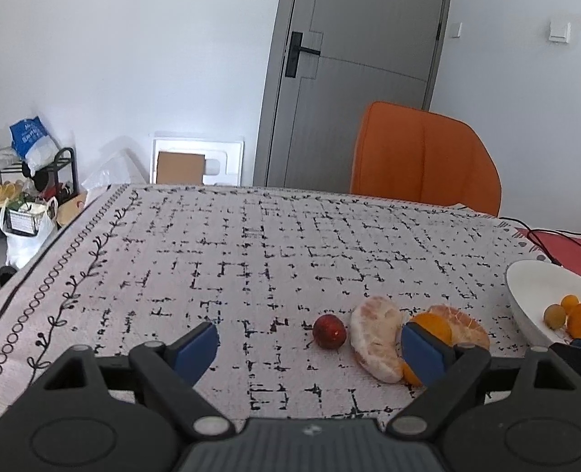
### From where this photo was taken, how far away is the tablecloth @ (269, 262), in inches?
13.0 inches

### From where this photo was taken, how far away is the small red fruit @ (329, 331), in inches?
9.1 inches

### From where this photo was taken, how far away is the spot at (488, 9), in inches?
42.9 inches

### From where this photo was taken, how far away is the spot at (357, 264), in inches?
13.6 inches

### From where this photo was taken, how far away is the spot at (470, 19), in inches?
48.6 inches

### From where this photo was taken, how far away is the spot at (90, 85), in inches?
54.7 inches

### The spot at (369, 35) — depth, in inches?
57.5 inches

